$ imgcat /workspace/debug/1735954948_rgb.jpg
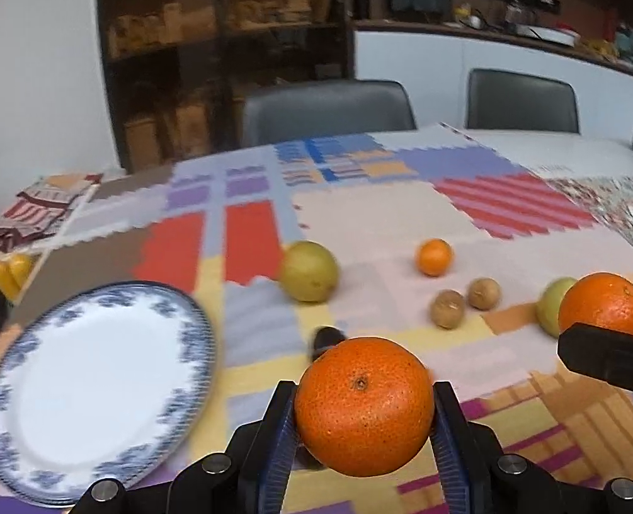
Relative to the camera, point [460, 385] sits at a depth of 229 millimeters.
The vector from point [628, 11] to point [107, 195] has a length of 2674 millimeters.
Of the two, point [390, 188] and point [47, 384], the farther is point [390, 188].
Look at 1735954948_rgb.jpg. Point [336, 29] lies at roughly 1184 millimeters from the camera.
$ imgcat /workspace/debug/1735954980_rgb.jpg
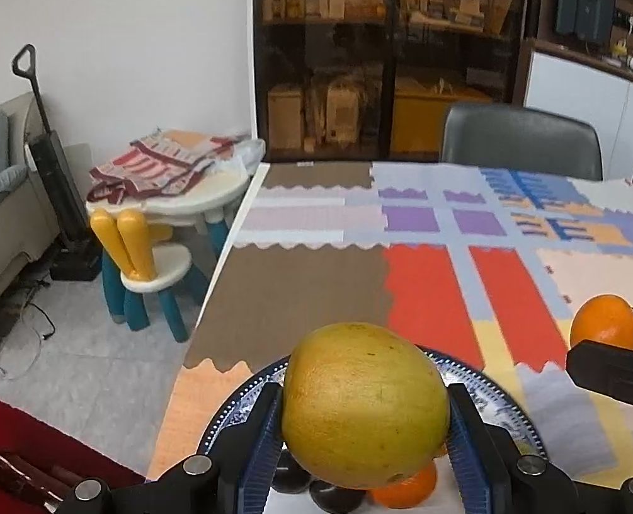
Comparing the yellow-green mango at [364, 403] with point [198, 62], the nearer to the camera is the yellow-green mango at [364, 403].
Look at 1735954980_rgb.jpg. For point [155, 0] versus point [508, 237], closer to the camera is point [508, 237].
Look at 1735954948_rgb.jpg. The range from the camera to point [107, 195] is 588 millimeters.
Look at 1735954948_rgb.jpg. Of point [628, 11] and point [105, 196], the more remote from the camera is point [628, 11].
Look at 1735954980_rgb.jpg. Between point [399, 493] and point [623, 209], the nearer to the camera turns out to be point [399, 493].
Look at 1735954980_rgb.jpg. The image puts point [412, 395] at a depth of 86 millimeters.
